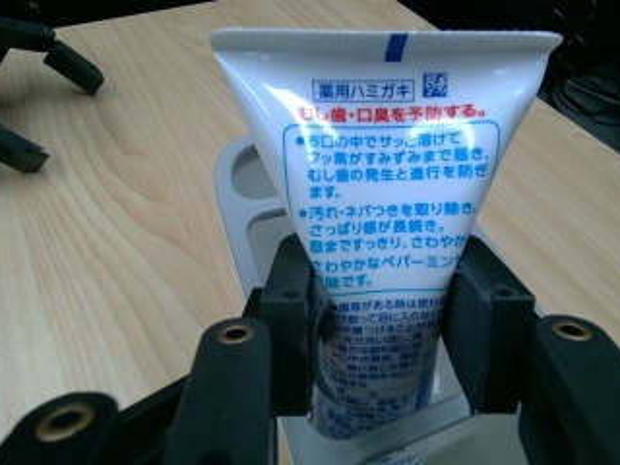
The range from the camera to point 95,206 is 0.287 m.
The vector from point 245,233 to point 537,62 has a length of 0.089 m.
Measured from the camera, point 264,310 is 0.075 m away.
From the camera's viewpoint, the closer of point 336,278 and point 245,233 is point 336,278.
